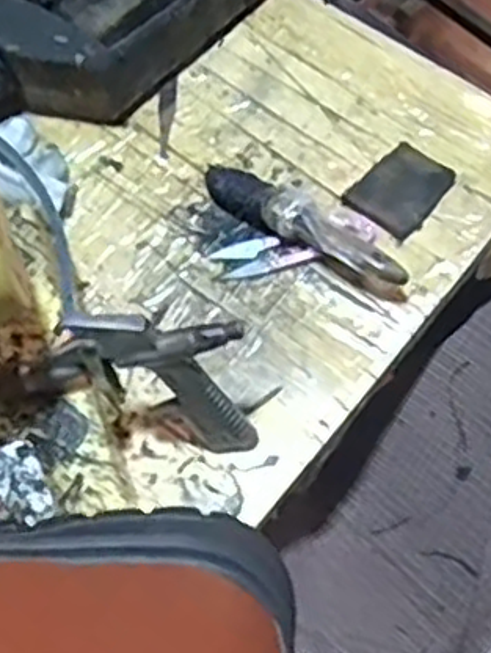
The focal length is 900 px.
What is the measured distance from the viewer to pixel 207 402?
47.7 cm

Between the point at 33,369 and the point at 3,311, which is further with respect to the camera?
the point at 33,369

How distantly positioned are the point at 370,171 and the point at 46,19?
23.6cm

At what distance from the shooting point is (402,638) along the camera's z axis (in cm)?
55.0

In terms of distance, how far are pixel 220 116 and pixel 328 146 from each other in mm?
79

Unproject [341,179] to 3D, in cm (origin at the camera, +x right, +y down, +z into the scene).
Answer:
(6.3, -9.6, 57.9)

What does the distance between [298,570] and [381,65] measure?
1.113ft

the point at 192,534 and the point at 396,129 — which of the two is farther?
the point at 396,129

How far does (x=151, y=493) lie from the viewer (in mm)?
506

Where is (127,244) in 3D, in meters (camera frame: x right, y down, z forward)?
(-0.074, -0.053, 0.572)

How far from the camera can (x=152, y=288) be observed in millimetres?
558

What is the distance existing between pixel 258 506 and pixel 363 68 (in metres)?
0.310

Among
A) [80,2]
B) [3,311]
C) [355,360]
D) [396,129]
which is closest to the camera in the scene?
[3,311]

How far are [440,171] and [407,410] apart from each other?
0.157 metres

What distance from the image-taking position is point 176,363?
1.491 feet

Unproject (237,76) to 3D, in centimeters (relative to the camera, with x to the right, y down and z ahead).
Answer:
(-0.6, -17.7, 62.3)

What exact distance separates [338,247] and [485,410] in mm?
140

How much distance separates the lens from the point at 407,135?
586mm

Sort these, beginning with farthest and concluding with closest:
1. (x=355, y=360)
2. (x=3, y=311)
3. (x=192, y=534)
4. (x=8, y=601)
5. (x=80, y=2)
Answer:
(x=80, y=2) → (x=355, y=360) → (x=3, y=311) → (x=192, y=534) → (x=8, y=601)

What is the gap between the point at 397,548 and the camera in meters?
0.581

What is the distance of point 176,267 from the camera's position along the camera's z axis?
0.562 m

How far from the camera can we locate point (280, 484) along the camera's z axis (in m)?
0.501

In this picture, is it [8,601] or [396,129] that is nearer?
[8,601]
